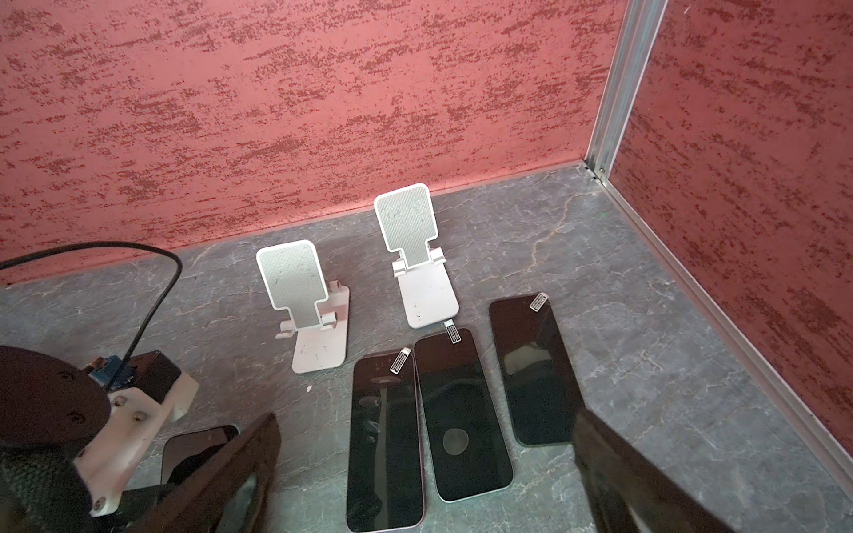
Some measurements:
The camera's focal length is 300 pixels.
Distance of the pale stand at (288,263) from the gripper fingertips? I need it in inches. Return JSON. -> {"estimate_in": 11.0}
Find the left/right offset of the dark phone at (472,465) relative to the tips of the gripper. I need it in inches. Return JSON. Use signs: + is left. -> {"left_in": -1.8}
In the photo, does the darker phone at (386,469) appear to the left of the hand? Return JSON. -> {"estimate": true}
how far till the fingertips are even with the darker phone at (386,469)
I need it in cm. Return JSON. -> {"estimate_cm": 10.8}
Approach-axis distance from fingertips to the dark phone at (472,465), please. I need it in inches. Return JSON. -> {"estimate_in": 4.1}
